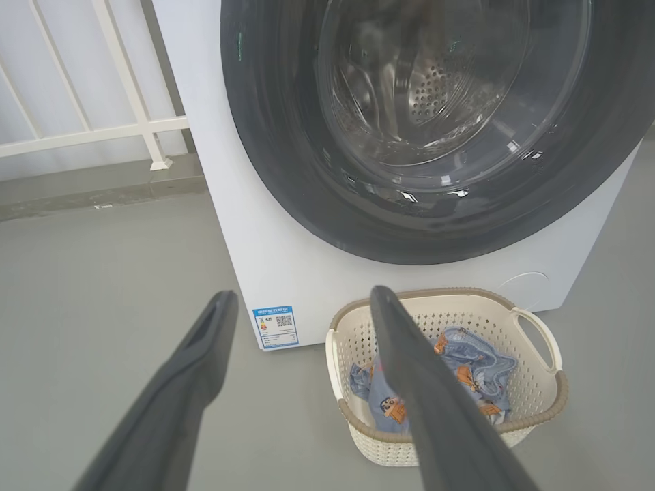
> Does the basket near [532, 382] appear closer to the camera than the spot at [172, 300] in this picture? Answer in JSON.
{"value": true}
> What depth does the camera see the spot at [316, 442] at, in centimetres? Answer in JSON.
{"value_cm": 49.4}
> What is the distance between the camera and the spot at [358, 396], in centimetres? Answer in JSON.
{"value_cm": 51.5}
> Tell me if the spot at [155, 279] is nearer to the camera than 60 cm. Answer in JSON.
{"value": false}
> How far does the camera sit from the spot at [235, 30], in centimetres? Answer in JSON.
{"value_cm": 28.8}
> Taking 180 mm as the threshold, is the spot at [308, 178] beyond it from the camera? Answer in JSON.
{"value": true}
